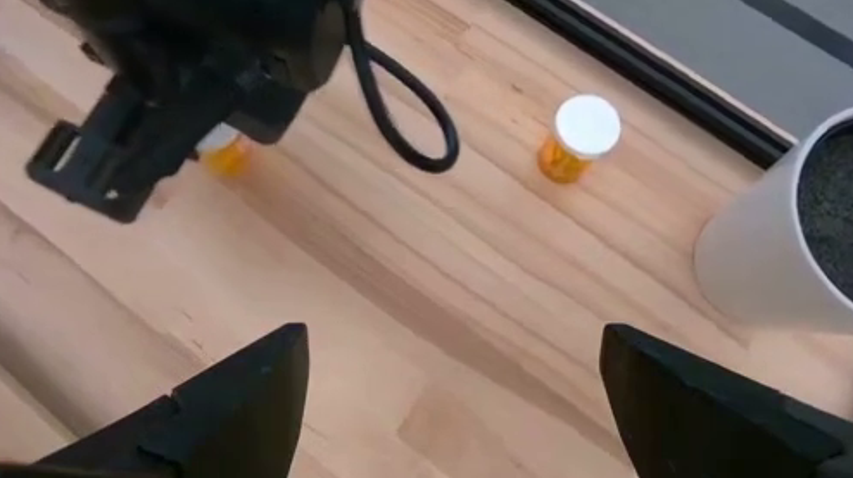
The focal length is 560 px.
the white plant pot near 848,220 observed depth = 31.6 cm
the white plant pot near 848,220 lateral offset from jaws = Right by 23.9 cm
